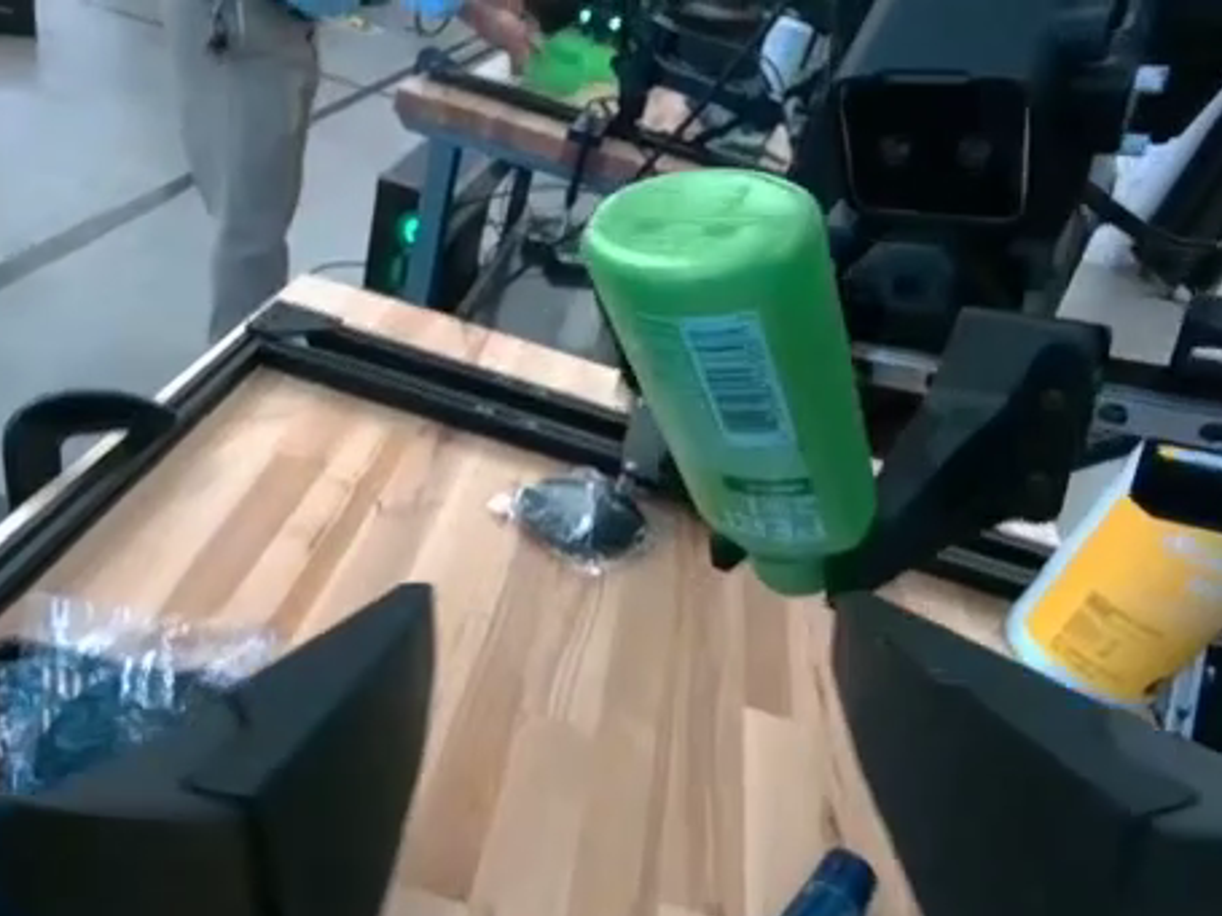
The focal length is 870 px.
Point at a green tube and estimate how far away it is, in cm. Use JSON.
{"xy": [707, 253], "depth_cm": 12.5}
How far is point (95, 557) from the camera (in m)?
0.50
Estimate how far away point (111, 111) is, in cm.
368.6
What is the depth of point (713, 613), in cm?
60.1
